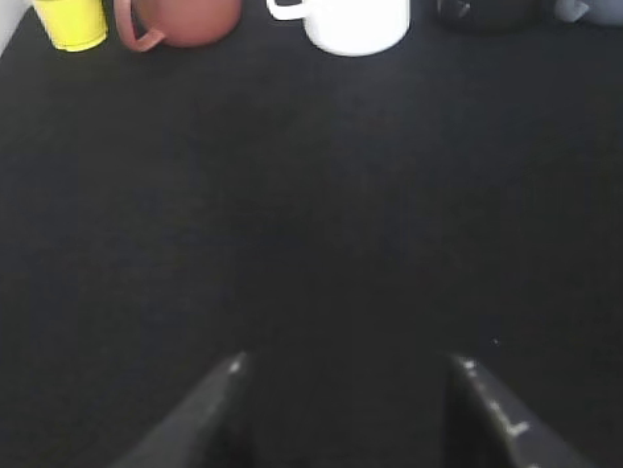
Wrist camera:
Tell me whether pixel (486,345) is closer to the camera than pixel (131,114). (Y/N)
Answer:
Y
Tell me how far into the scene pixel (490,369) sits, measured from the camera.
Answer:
0.317 metres
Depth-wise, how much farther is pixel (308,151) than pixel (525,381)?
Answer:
0.133 metres
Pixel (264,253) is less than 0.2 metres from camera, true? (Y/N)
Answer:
N
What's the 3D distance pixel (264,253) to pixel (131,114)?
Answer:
0.182 metres
